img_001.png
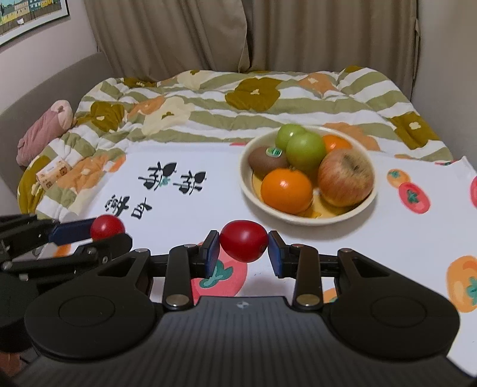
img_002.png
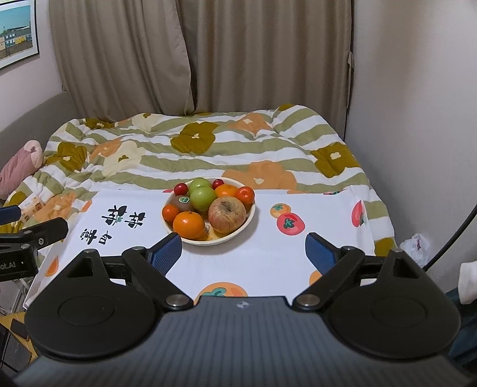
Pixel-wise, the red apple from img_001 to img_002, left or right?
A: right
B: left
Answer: B
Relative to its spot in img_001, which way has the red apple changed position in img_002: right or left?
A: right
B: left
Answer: B
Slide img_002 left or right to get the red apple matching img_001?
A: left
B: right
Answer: B
